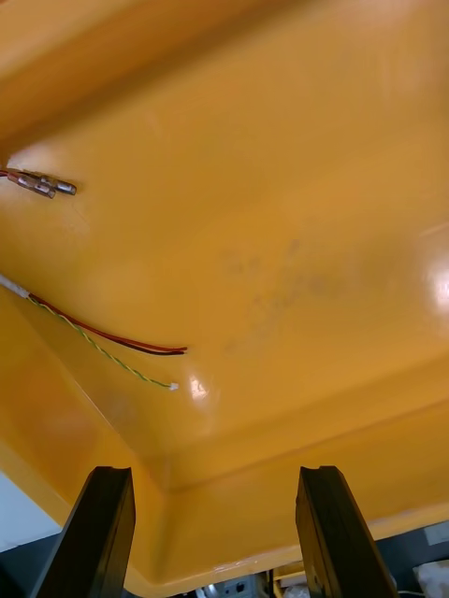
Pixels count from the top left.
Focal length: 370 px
the small connector at [40, 185] to the point at [139, 159] dist ... 5.1 centimetres.
the point at [139, 159] camera depth ... 18.3 centimetres.
the small connector at [40, 185] depth value ... 18.1 centimetres.
